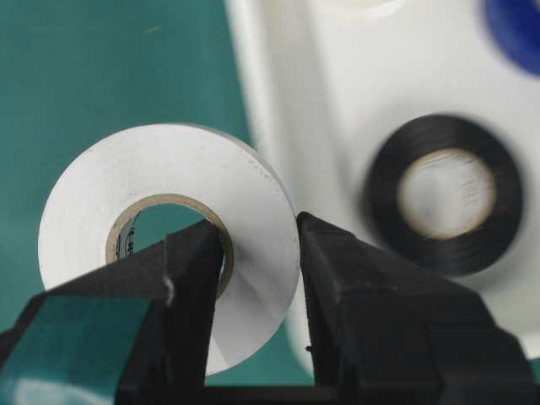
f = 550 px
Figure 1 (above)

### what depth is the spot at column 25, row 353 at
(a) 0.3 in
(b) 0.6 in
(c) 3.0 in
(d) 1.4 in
(c)

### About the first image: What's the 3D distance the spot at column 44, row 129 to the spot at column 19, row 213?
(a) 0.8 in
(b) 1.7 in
(b)

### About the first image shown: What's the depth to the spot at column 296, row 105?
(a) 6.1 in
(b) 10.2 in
(b)

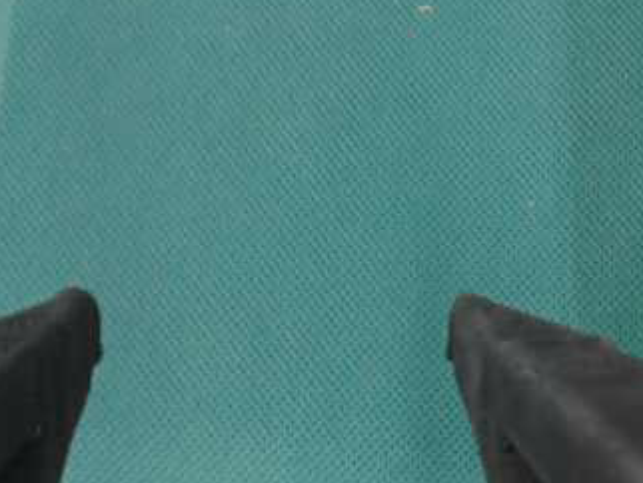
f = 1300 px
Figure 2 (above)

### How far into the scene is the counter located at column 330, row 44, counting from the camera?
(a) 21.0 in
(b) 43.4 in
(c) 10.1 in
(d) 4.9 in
(c)

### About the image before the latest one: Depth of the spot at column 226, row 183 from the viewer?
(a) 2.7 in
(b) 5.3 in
(b)

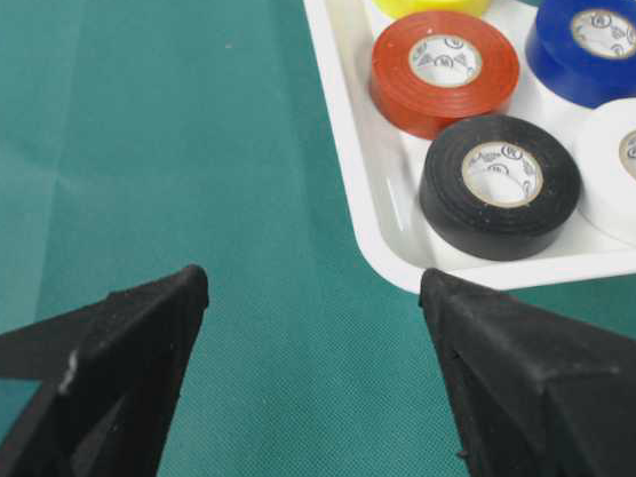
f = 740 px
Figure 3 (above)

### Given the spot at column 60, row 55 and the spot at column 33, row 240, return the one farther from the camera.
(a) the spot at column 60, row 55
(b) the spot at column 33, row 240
(a)

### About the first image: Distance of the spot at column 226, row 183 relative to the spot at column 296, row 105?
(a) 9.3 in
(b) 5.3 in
(b)

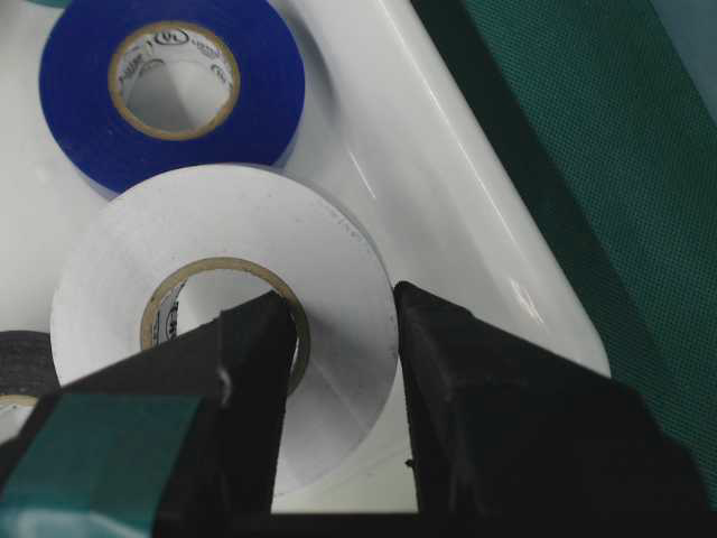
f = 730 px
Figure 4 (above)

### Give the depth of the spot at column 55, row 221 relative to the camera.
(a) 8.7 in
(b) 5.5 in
(a)

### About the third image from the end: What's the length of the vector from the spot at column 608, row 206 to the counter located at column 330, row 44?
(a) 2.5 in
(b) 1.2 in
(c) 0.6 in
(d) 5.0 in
(a)

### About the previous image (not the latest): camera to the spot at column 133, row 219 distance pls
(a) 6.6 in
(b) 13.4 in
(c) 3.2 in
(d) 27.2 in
(b)

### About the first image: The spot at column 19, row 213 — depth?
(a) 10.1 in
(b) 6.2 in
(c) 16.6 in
(a)

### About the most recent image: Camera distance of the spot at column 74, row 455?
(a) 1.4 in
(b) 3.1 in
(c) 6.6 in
(b)

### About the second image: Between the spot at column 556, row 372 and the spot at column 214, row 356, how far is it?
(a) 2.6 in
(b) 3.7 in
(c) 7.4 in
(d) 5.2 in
(d)

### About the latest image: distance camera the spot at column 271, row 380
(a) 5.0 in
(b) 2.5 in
(a)

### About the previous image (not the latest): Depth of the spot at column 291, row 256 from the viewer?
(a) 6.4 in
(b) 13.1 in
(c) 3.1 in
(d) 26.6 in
(b)

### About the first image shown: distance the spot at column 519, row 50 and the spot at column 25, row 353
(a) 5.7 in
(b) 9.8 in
(b)

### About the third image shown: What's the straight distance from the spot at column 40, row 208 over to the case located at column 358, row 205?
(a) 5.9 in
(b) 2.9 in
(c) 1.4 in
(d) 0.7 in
(a)

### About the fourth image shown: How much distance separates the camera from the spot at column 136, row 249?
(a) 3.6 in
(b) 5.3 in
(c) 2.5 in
(b)

